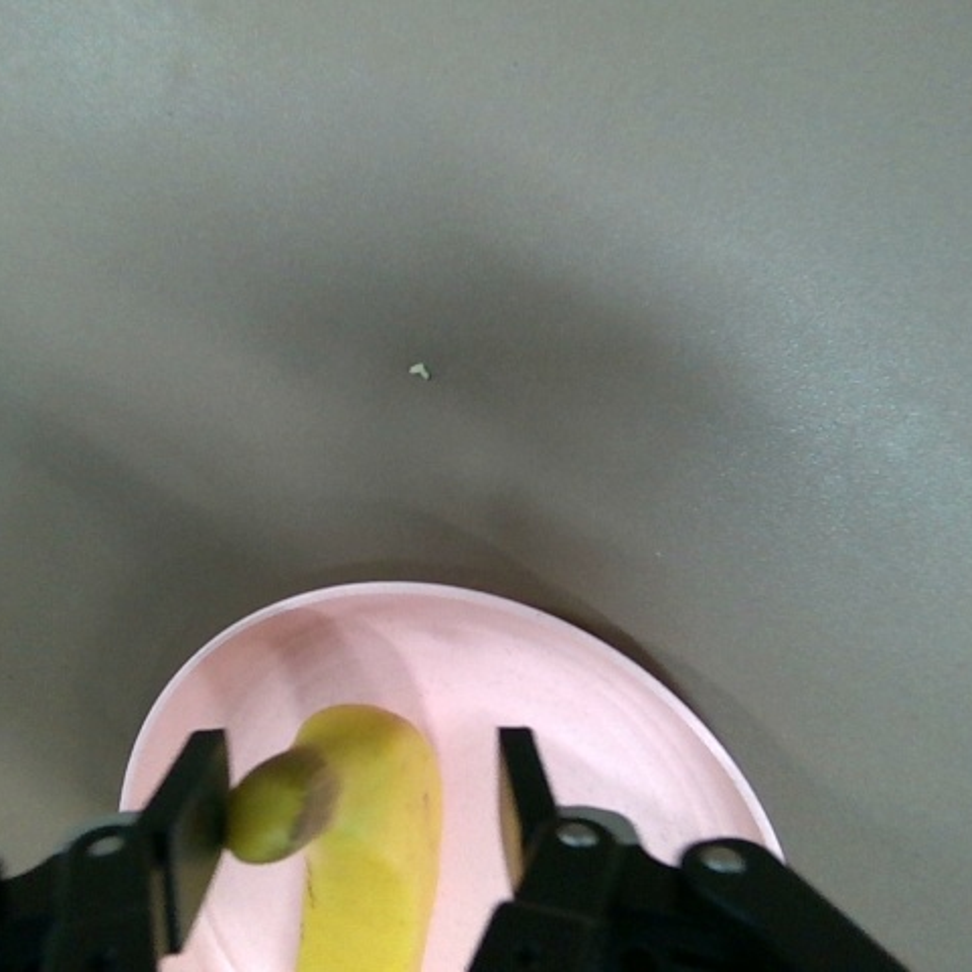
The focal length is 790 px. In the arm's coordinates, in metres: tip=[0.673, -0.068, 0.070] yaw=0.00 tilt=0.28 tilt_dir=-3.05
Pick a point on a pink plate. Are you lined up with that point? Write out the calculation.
Pink plate: at (470, 663)
Where the gripper would land: (430, 674)
Error right in the picture ≈ 0.011 m
Error up in the picture ≈ 0.005 m
Picture right, in the arm's axes = (cos(yaw), sin(yaw)) = (cos(0.00), sin(0.00)) = (1.000, 0.000)
Picture up, in the arm's axes = (-sin(yaw), cos(yaw)) = (0.000, 1.000)
Move = error right × picture right + error up × picture up = 0.011 × (1.000, 0.000) + 0.005 × (0.000, 1.000) = (0.011, 0.005) m
Target = tip + move = (0.673, -0.068) + (0.011, 0.005) = (0.684, -0.063) m
Distance to move = √(0.011² + 0.005²) = 0.012 m
Lined up (within 0.02 m)? 0.012 < 0.02, so yes
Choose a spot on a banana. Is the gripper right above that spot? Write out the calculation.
Banana: at (353, 794)
Where the gripper would land: (430, 674)
Error right in the picture ≈ -0.007 m
Error up in the picture ≈ -0.013 m
Picture right, in the arm's axes = (cos(yaw), sin(yaw)) = (cos(0.00), sin(0.00)) = (1.000, 0.000)
Picture up, in the arm's axes = (-sin(yaw), cos(yaw)) = (0.000, 1.000)
Move = error right × picture right + error up × picture up = -0.007 × (1.000, 0.000) + (-0.013) × (0.000, 1.000) = (-0.007, -0.013) m
Target = tip + move = (0.673, -0.068) + (-0.007, -0.013) = (0.666, -0.081) m
Distance to move = √((-0.007)² + (-0.013)²) = 0.015 m
Lined up (within 0.02 m)? 0.015 < 0.02, so yes
